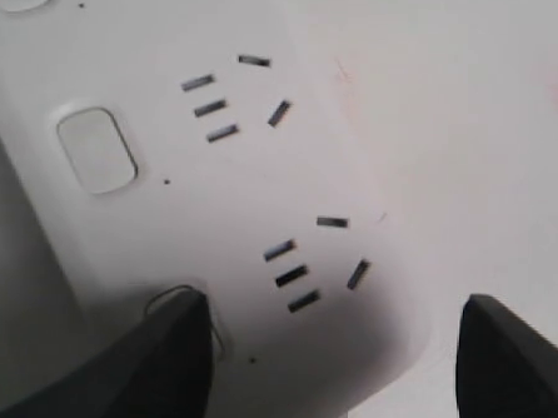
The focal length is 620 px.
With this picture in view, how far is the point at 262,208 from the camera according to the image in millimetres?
138

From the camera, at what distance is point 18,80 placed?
12.7cm

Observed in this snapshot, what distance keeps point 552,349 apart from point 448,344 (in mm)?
93

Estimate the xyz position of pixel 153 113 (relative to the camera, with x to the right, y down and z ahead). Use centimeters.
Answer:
(-2.6, -2.0, 13.3)

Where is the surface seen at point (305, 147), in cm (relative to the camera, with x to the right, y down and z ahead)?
(0.6, -1.4, 14.3)

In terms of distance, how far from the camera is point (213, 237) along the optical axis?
5.23 inches

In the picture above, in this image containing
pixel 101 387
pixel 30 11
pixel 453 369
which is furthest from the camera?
pixel 453 369

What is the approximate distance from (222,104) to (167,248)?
0.111 feet

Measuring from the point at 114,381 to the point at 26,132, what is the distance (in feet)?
0.208

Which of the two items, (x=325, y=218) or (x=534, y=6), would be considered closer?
(x=325, y=218)

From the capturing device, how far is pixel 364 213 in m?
0.145

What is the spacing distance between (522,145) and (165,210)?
0.127 m

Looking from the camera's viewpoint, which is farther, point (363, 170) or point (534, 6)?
point (534, 6)

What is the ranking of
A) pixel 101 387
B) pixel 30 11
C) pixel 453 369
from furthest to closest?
pixel 453 369 → pixel 30 11 → pixel 101 387

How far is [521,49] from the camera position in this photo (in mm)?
204

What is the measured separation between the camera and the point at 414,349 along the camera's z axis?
144 millimetres

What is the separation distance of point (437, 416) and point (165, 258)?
0.098 m

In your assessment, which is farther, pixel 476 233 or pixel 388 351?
pixel 476 233

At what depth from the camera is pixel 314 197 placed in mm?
142

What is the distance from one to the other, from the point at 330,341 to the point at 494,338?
0.153 feet

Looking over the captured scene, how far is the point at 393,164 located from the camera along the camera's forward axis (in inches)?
7.29

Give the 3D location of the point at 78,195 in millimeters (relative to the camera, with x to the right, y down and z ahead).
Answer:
(-40, -3, 127)

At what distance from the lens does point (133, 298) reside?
0.414 ft
